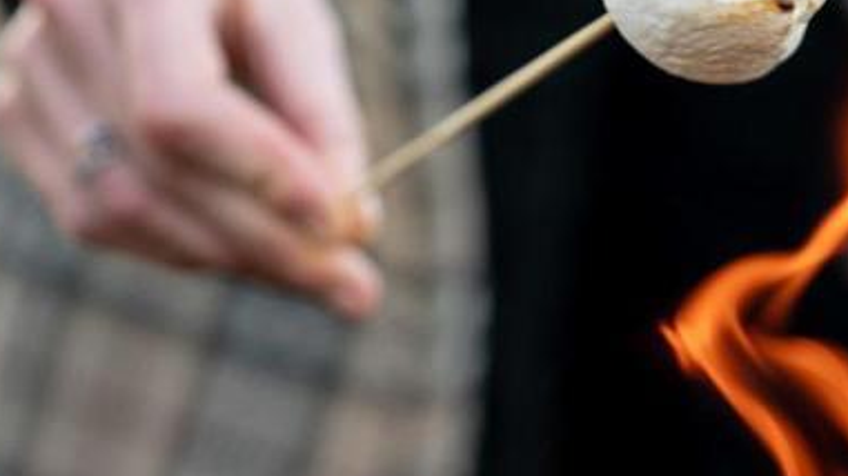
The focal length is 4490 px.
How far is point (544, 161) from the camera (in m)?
1.05
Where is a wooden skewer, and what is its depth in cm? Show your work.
Pixel: (481, 105)
Endpoints: (352, 194), (613, 18)
Size in pixels = √((613 − 352)² + (194 − 18)²) = 315 px
True size ≈ 5.3 cm
Depth = focal length × true size / size in pixels = 4490 × 5.3 / 315 = 75.5 cm
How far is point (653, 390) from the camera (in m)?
1.11
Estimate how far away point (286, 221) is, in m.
0.79
